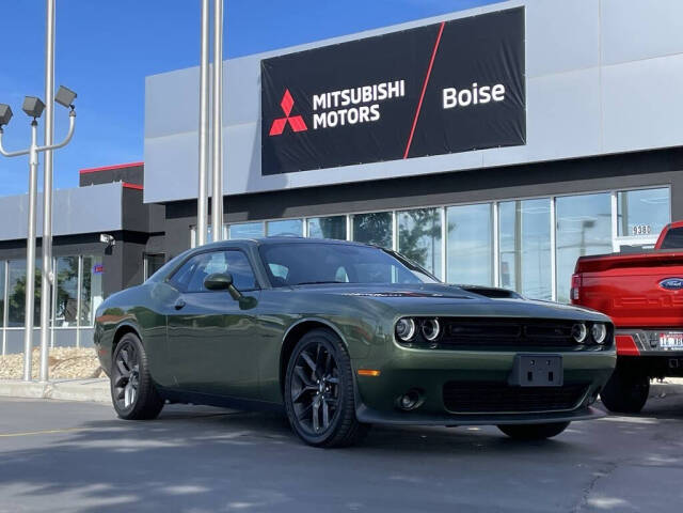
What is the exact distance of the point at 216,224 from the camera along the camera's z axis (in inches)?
540

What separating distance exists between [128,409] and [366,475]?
11.4 ft

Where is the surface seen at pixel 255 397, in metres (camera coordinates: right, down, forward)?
(-0.59, 0.97, 6.52)

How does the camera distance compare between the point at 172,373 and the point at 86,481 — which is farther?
the point at 172,373

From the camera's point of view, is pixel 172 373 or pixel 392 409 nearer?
pixel 392 409

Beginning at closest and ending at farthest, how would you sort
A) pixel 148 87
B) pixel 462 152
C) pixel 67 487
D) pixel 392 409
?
pixel 67 487 < pixel 392 409 < pixel 462 152 < pixel 148 87

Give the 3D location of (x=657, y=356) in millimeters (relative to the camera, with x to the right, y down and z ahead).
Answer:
(2673, 843, 8000)

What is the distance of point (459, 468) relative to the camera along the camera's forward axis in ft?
17.5

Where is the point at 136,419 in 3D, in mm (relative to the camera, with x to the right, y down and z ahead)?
(-1724, 1366, 7949)

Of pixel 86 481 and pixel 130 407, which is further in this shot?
pixel 130 407

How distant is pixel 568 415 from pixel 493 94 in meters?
13.0

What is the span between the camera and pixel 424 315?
5539 mm

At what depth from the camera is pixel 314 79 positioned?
20922mm

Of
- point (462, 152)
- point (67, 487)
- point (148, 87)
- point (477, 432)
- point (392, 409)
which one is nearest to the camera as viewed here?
point (67, 487)

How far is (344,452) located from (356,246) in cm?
220

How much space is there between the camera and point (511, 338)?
575 cm

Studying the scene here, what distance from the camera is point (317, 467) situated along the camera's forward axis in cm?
525

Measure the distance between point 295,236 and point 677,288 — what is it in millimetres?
3246

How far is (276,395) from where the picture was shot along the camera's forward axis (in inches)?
249

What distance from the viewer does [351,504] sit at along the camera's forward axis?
4.30 meters

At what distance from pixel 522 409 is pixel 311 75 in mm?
16034

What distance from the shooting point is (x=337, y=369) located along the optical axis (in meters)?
5.78

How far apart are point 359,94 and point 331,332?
14801mm
